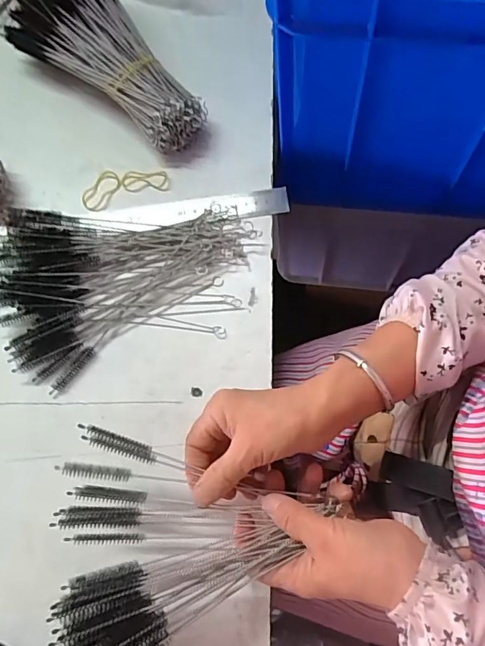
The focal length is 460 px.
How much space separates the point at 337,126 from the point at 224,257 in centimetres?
15.8

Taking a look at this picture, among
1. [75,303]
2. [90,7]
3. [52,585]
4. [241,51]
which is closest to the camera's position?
[52,585]

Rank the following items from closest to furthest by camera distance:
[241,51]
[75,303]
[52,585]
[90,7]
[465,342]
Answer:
[465,342] → [52,585] → [75,303] → [90,7] → [241,51]

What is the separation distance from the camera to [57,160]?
1.640 ft

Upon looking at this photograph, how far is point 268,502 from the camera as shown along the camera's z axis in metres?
0.33

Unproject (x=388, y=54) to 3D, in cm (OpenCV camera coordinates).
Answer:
(11.0, -19.6, 36.6)

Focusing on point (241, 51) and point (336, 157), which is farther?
point (241, 51)

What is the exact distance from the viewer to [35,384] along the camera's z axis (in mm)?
421

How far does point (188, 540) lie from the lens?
1.041 ft

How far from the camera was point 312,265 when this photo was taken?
30.24 inches

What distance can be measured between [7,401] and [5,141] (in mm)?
264

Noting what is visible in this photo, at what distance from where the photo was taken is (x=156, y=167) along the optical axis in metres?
0.48

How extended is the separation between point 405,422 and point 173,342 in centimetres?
21.9

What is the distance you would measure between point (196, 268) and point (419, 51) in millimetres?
240

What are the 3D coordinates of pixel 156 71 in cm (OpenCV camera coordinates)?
(-7.7, -22.7, 47.4)

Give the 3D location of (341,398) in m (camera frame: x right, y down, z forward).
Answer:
(0.068, 0.053, 0.305)

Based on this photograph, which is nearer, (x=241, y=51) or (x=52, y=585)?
(x=52, y=585)

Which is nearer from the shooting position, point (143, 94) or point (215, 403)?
point (215, 403)

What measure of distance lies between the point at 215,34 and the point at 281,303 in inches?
14.66

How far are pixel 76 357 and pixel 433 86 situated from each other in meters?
0.38

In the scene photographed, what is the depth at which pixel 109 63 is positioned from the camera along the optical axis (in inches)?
18.58

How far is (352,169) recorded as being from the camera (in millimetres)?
487

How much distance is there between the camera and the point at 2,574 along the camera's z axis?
0.37m
